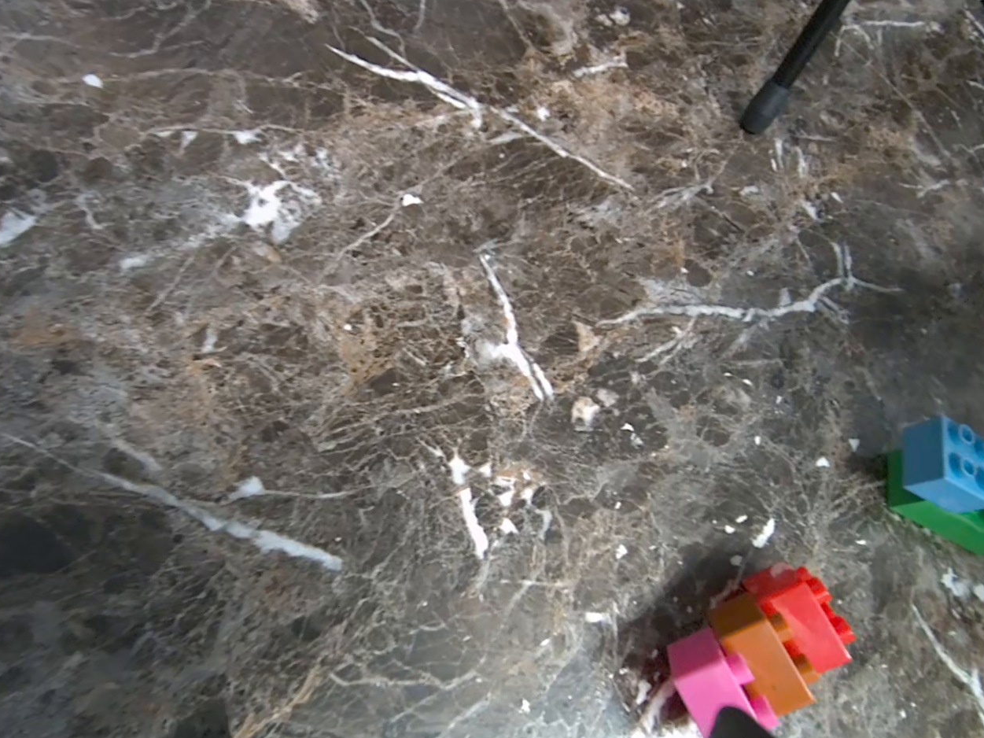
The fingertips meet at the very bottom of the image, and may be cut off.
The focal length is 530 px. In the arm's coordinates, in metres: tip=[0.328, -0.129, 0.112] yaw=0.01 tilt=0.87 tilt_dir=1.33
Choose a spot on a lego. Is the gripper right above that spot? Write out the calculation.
Lego: at (750, 634)
Going straight down, the gripper lands at: (380, 691)
Gap right in the picture ~ 0.132 m
Gap up in the picture ~ 0.018 m
Picture right, in the arm's axes = (cos(yaw), sin(yaw)) = (cos(0.01), sin(0.01)) = (1.000, 0.010)
Picture up, in the arm's axes = (-sin(yaw), cos(yaw)) = (-0.010, 1.000)
Move = gap right * picture right + gap up * picture up = 0.132 * (1.000, 0.010) + 0.018 * (-0.010, 1.000) = (0.132, 0.019) m
New position = tip + move = (0.328, -0.129) + (0.132, 0.019) = (0.460, -0.110) m
Length of the move = sqrt(0.132**2 + 0.019**2) = 0.133 m
Lined up (within 0.02 m)? 0.133 >= 0.02, so no
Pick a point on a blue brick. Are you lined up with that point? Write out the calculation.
Blue brick: at (950, 474)
Going straight down, the gripper lands at: (380, 691)
Gap right in the picture ~ 0.254 m
Gap up in the picture ~ 0.083 m
Picture right, in the arm's axes = (cos(yaw), sin(yaw)) = (cos(0.01), sin(0.01)) = (1.000, 0.010)
Picture up, in the arm's axes = (-sin(yaw), cos(yaw)) = (-0.010, 1.000)
Move = gap right * picture right + gap up * picture up = 0.254 * (1.000, 0.010) + 0.083 * (-0.010, 1.000) = (0.253, 0.086) m
New position = tip + move = (0.328, -0.129) + (0.253, 0.086) = (0.581, -0.043) m
Length of the move = sqrt(0.253**2 + 0.086**2) = 0.267 m
Lined up (within 0.02 m)? 0.267 >= 0.02, so no
